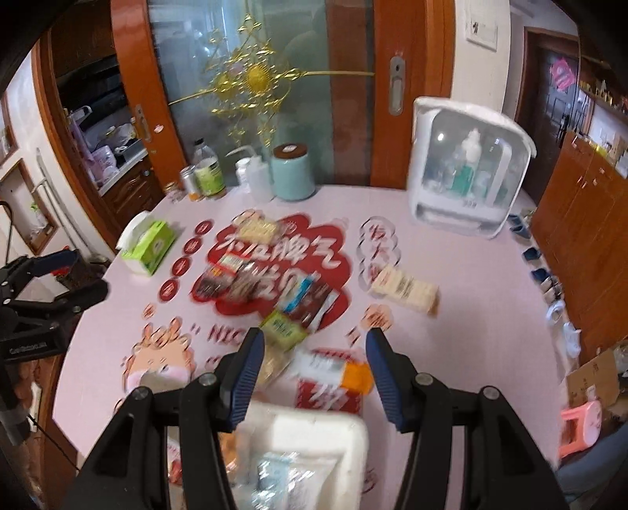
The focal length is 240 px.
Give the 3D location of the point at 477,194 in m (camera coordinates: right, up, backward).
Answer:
(0.355, 0.165, -0.417)

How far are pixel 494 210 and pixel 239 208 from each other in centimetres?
64.6

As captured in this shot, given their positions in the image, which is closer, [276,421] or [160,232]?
[276,421]

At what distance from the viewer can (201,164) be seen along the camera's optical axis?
58.8 centimetres

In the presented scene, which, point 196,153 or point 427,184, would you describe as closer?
point 427,184

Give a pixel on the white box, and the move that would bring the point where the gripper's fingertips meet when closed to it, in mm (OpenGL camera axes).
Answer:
(314,431), offset (-1, -191, -153)

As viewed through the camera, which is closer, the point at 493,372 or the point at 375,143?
the point at 493,372

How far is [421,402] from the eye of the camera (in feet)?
0.223

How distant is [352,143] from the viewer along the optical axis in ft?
1.970

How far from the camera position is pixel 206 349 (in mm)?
375

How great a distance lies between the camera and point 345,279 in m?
0.452

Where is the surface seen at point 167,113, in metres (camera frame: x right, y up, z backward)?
(-0.456, 0.485, -0.517)

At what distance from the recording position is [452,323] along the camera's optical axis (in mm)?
372

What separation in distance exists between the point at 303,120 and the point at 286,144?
8.7 cm

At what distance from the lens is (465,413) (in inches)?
2.40

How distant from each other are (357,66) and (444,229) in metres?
0.458

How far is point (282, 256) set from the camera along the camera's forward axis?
49.9 cm

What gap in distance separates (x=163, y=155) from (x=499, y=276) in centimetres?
106.1
